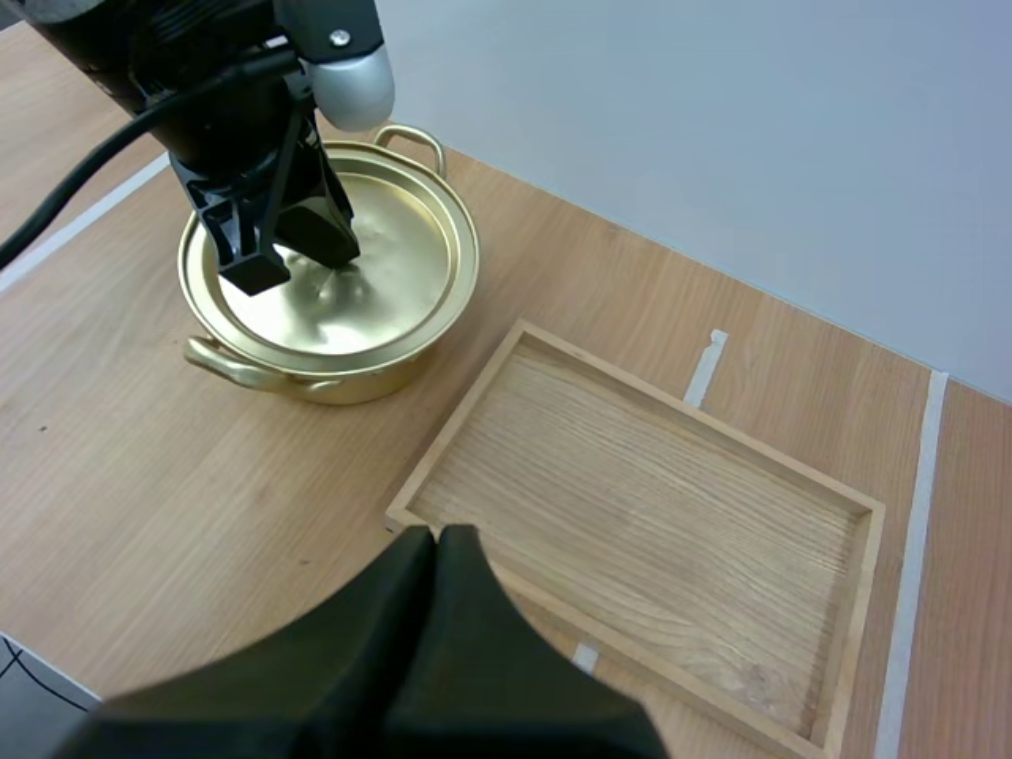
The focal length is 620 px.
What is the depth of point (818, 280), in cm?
45.5
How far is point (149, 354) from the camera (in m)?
0.394
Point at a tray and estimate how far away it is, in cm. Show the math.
Position in the image: (693, 552)
Edge pixels: (456, 410), (859, 647)
Size in pixels = sqrt((859 - 456)^2 + (647 - 410)^2) = 468 px
Physical size: about 26.1 cm
Distance = focal length * physical size / size in pixels = 620 * 26.1 / 468 = 34.6 cm
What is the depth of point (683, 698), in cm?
32.0
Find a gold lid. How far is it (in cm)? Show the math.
Position in the image: (364, 317)
Edge pixels: (214, 335), (459, 199)
Size in pixels = sqrt((459 - 214)^2 + (335 - 199)^2) = 280 px
Physical size: about 16.7 cm
Distance = focal length * physical size / size in pixels = 620 * 16.7 / 280 = 37.0 cm
